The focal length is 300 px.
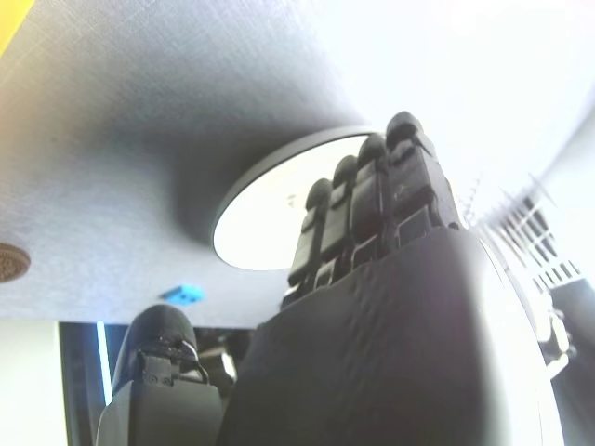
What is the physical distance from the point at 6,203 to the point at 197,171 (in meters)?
0.102

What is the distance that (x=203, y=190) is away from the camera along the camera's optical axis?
0.222 m

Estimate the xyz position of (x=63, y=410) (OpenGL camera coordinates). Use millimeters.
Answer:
(-384, -262, -450)

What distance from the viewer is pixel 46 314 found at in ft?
0.909

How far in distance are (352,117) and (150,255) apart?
0.675ft

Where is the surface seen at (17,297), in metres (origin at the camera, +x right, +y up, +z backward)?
(-0.239, -0.048, -0.237)

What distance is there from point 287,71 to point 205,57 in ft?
0.146

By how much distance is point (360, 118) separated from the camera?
0.744 feet

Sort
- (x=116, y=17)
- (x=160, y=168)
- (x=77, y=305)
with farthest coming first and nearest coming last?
(x=77, y=305)
(x=160, y=168)
(x=116, y=17)

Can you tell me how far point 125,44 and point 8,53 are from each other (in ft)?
0.132

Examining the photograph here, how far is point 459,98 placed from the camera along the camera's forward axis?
0.263m

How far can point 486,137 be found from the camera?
1.146 ft

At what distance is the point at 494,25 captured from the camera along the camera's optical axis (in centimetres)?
20.8

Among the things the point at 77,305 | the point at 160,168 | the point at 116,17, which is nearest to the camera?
the point at 116,17

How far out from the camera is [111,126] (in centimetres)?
15.2

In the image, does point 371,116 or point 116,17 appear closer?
point 116,17

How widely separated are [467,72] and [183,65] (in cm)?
20.8

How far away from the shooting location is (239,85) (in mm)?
164

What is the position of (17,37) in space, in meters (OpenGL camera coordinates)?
(-0.109, 0.072, -0.105)

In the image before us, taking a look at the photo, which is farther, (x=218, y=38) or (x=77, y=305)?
(x=77, y=305)

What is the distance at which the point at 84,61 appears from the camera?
0.403 ft

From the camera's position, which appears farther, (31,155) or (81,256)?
(81,256)

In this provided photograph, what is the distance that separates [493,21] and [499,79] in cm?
7.3
